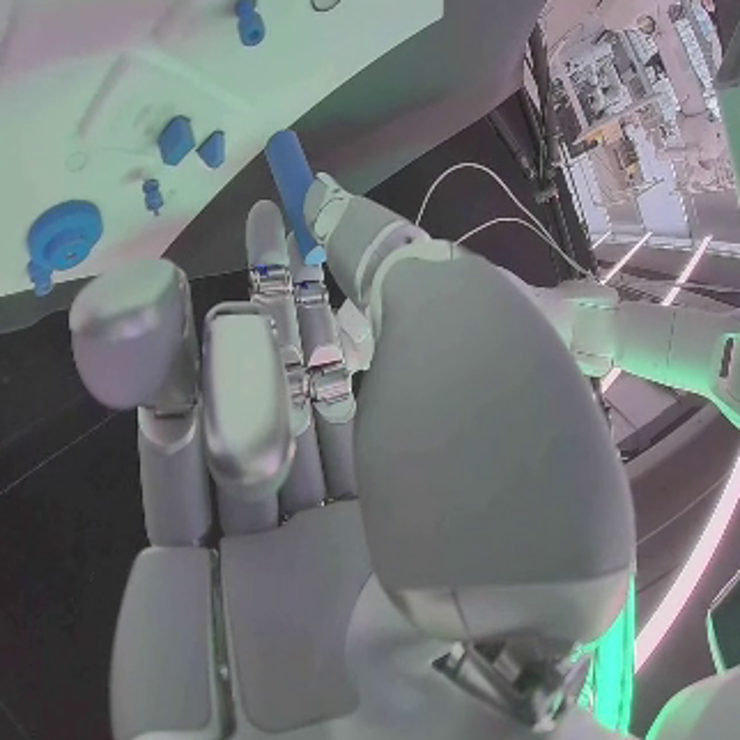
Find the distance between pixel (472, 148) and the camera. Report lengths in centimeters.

Somewhere near 59.2 centimetres.

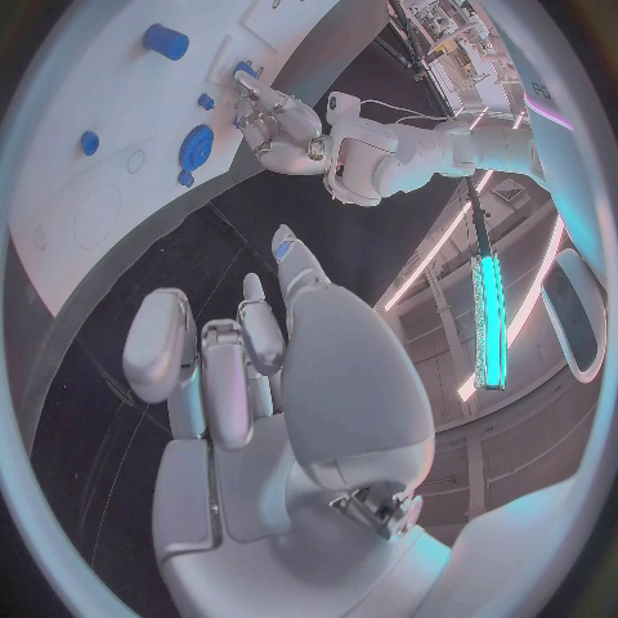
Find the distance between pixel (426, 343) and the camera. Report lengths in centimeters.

Somewhere near 234.5 centimetres.

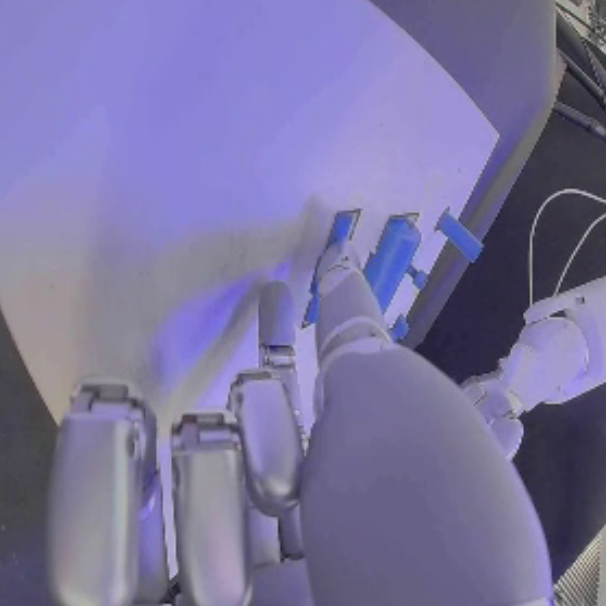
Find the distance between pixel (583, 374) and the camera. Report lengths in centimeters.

Somewhere near 26.3 centimetres.

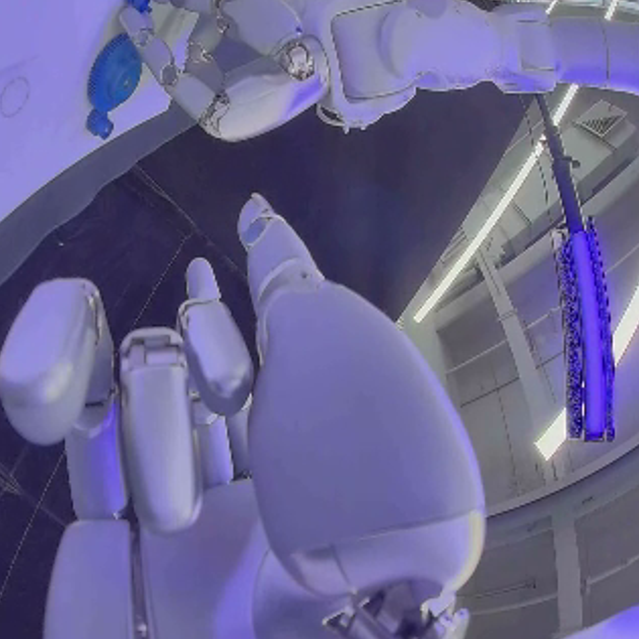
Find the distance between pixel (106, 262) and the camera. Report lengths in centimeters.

Somewhere near 65.3 centimetres.

